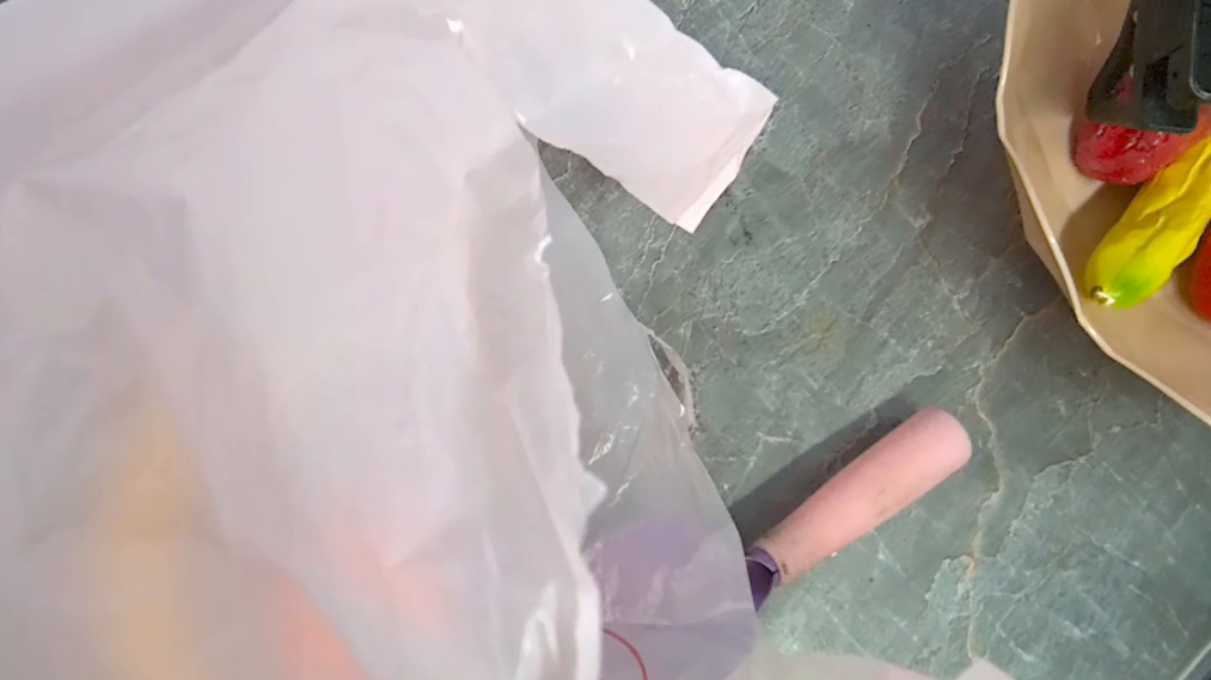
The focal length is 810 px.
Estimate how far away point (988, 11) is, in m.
0.408
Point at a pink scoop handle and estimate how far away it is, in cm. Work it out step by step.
Location: (911, 460)
Endpoints: (774, 560), (960, 424)
Apparent size = √((960 - 774)² + (560 - 424)²) = 230 px
Physical size ≈ 9.2 cm
Depth = focal length × physical size / apparent size = 810 × 9.2 / 230 = 32.4 cm
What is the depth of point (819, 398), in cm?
33.7
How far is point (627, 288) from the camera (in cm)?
33.2
